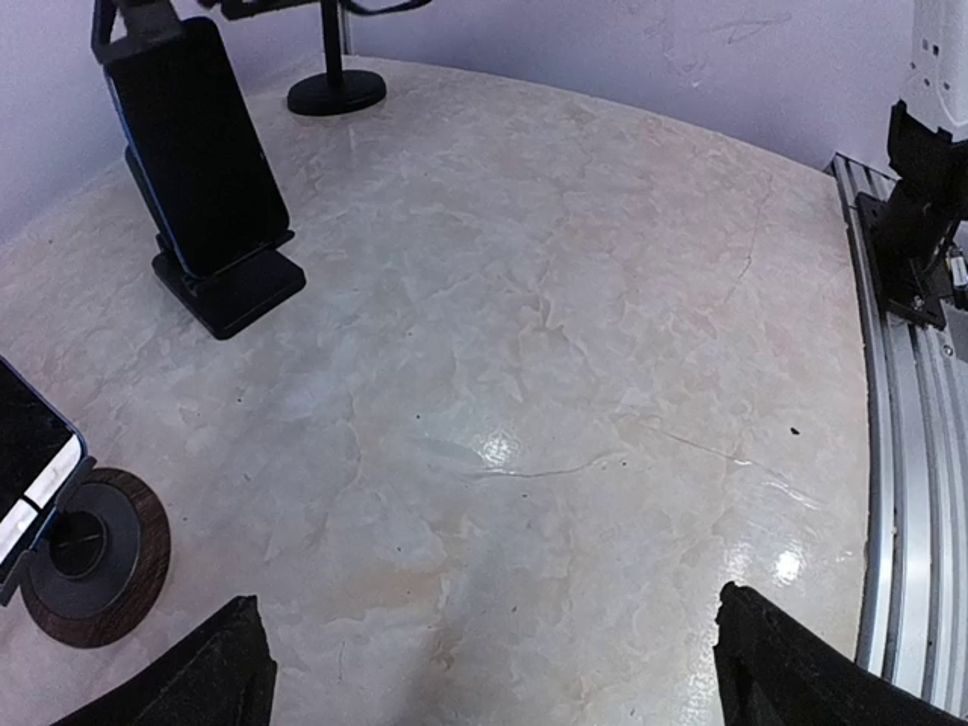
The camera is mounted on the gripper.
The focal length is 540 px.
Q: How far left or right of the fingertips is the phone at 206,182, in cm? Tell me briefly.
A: I'd say 15.3 cm to the left.
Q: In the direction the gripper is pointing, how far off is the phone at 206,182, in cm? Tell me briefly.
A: 21.0 cm or so.
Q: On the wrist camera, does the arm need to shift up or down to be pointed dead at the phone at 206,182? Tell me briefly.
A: Head up to aim at the phone at 206,182.
